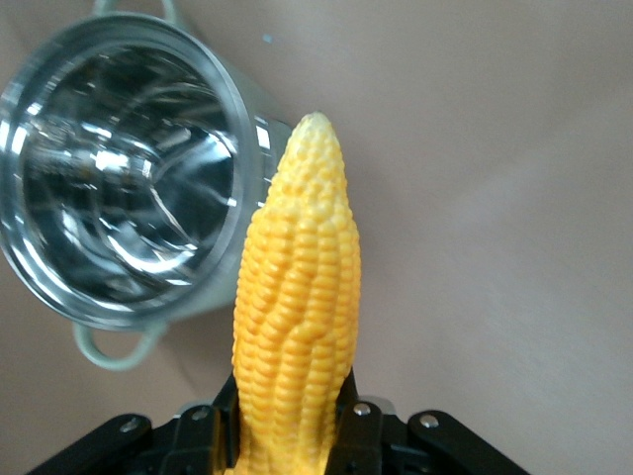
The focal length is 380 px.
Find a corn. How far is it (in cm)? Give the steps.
Pixel: (295, 327)
Edge pixels: (237, 291), (358, 297)
Size in pixels = sqrt((358 - 237)^2 + (297 - 291)^2) = 121 px
True size: about 4.0 cm
Distance from the camera = focal length * true size / size in pixels = 380 * 4.0 / 121 = 12.6 cm
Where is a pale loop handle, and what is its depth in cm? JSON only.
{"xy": [84, 336], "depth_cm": 31.5}
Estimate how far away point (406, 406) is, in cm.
36.6
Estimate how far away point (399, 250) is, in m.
0.364
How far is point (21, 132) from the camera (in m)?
0.315
